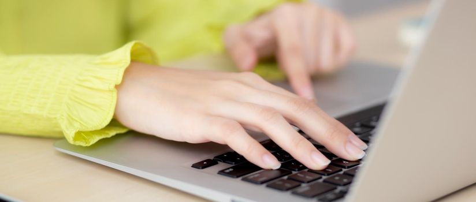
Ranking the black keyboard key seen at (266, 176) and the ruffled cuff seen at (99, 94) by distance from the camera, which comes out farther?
ruffled cuff

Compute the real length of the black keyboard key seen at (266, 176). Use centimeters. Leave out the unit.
2.7

